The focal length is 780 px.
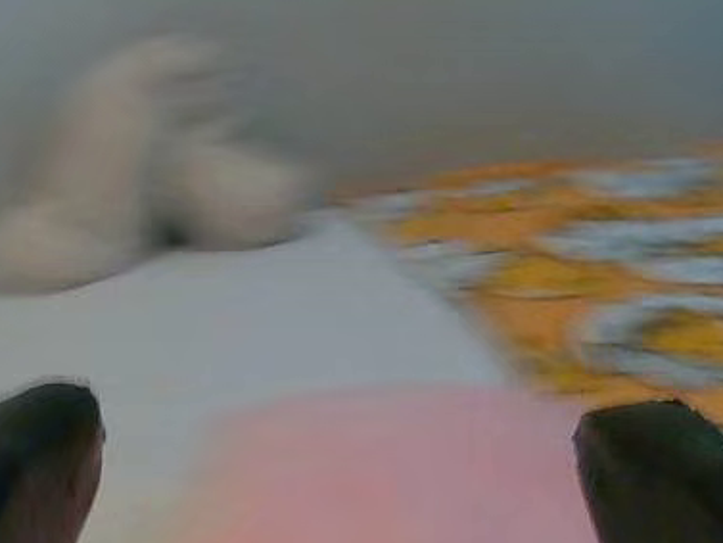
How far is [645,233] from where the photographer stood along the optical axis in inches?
38.65

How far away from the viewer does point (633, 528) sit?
0.09 metres

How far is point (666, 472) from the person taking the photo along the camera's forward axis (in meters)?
0.08

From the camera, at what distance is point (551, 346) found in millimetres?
705

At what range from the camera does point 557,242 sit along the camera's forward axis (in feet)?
3.19

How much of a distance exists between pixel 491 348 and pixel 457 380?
71 millimetres

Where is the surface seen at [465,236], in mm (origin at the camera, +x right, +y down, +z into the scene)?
(128, -41, 1016)

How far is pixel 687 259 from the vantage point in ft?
2.92

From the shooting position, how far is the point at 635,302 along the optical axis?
2.573 ft

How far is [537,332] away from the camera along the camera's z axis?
2.415ft

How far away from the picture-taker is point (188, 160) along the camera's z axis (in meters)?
1.05

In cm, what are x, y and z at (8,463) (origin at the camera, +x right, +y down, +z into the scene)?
(-3.4, 1.8, 7.1)

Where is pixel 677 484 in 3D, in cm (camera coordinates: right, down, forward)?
(3.2, 2.2, 8.1)
